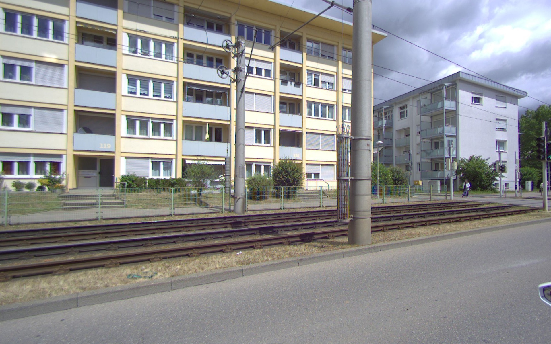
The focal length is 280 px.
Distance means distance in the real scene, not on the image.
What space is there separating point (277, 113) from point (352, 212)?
17.7m

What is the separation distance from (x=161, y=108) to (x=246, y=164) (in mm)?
7263

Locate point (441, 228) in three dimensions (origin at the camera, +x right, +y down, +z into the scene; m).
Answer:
(4.65, 1.49, 8.01)

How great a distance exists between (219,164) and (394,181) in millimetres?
14149

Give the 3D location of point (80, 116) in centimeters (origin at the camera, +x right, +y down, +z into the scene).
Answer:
(-1269, -355, 1817)

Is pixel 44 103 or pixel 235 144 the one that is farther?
pixel 44 103

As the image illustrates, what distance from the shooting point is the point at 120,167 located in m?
18.3

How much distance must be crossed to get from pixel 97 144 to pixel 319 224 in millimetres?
15335

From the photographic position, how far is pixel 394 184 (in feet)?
76.0

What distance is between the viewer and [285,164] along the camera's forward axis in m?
18.2

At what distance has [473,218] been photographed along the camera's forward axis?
1091 centimetres

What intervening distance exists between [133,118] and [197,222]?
13.3 meters

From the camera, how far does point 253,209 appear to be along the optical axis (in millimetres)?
13285

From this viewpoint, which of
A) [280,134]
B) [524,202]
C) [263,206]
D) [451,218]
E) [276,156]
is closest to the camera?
[451,218]

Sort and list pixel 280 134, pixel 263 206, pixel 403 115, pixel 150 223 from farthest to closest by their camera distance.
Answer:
pixel 403 115 → pixel 280 134 → pixel 263 206 → pixel 150 223

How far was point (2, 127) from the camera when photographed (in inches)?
624

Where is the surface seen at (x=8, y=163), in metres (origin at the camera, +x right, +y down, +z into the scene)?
(-15.52, -0.57, 16.28)

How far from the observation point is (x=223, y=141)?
21.0m

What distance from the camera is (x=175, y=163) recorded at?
1955 cm

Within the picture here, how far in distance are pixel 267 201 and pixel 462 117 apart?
107 feet

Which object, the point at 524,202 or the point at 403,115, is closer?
the point at 524,202

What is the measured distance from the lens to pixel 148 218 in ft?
35.0
